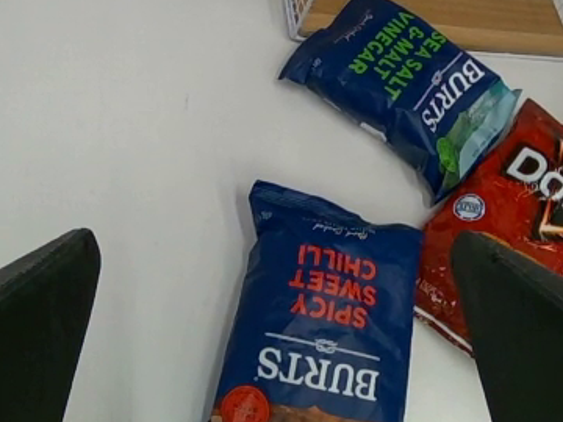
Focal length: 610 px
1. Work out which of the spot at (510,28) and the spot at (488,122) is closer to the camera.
spot at (488,122)
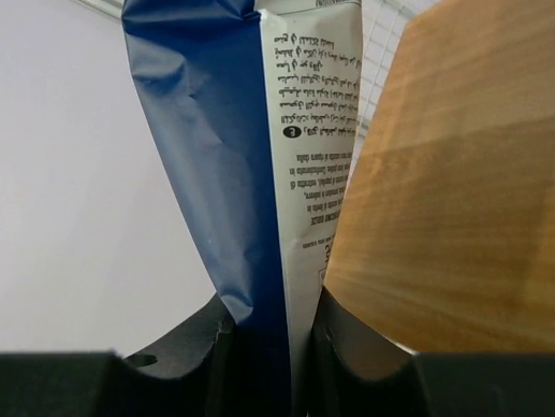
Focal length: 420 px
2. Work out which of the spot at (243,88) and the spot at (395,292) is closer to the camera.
spot at (243,88)
